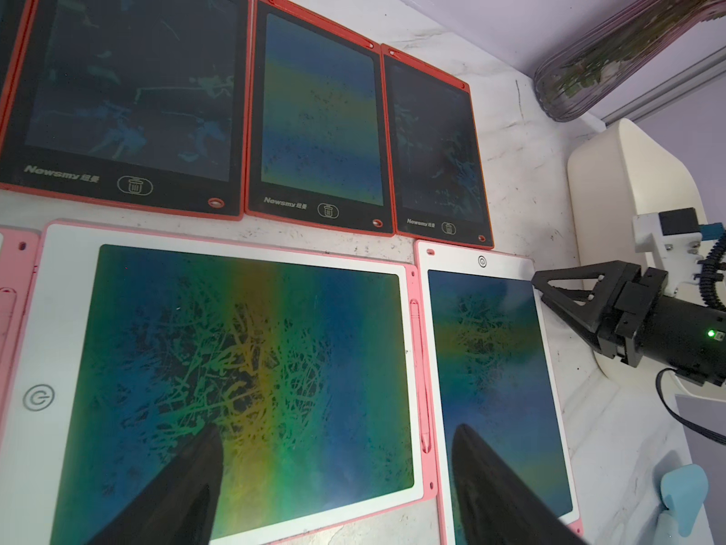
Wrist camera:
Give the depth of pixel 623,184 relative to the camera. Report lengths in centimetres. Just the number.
42.6
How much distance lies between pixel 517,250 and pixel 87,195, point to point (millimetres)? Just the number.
437
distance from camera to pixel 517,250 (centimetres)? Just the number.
40.7
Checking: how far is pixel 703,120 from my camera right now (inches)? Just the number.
23.4
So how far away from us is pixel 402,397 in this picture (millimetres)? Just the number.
271
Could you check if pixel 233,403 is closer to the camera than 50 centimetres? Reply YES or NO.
YES.
